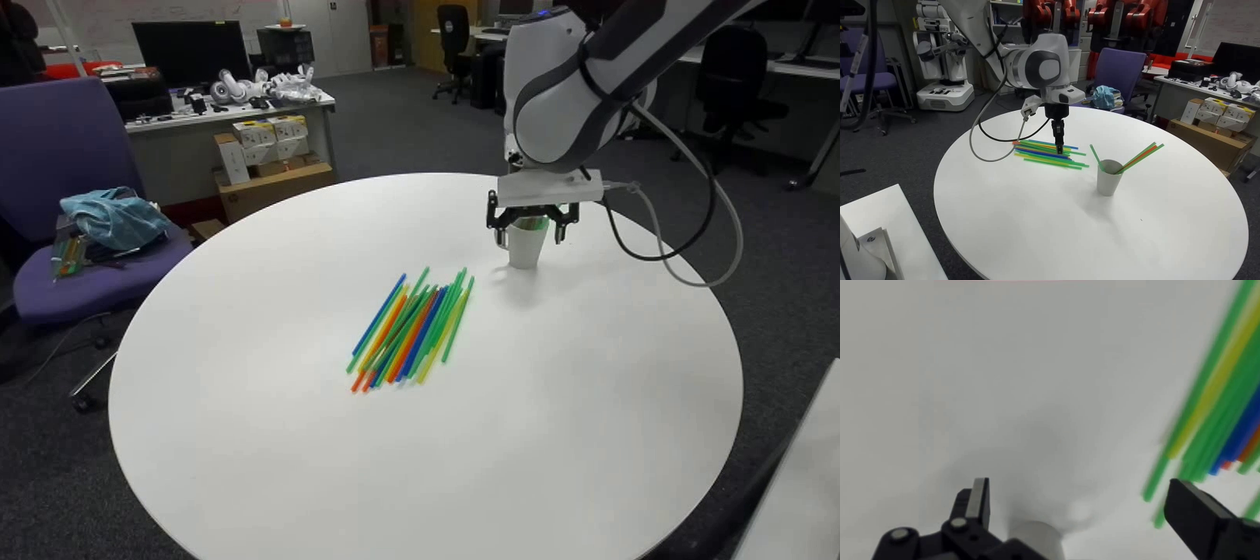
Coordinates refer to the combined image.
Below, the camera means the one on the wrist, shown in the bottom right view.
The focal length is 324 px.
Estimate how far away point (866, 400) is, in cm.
32.1
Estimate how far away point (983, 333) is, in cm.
28.1
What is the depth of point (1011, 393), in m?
0.30
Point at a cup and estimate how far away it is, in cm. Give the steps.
Position in the image: (1038, 540)
Opposite edges: (1015, 523), (1063, 551)
Apparent span = √((1063 − 1015)² + (551 − 523)²) = 56 px
Actual span ≈ 6.2 cm
Depth = focal length × actual span ÷ apparent span = 324 × 6.2 ÷ 56 = 35.9 cm
